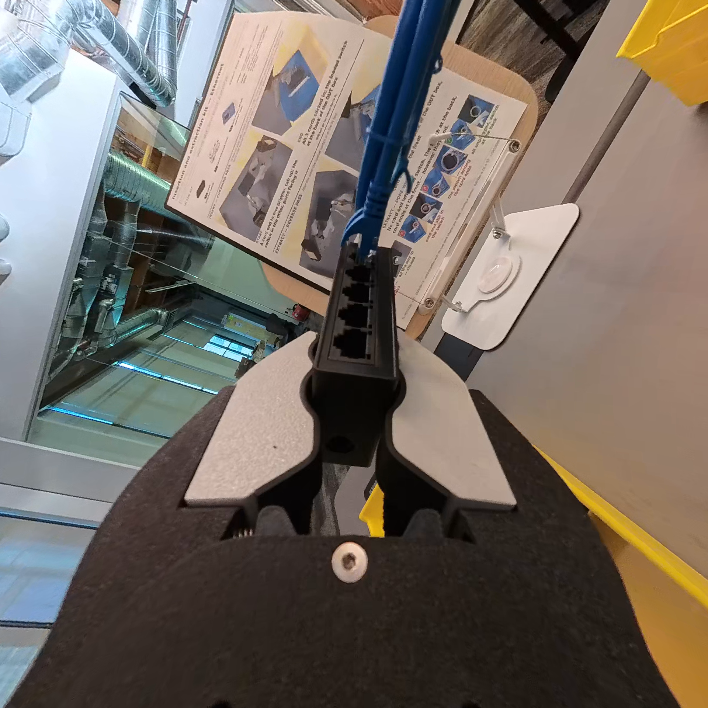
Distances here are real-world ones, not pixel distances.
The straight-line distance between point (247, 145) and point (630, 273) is 18.9in.
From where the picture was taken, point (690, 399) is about 9.2in away.
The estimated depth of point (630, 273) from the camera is 12.1in.
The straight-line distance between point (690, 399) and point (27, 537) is 145.7in.
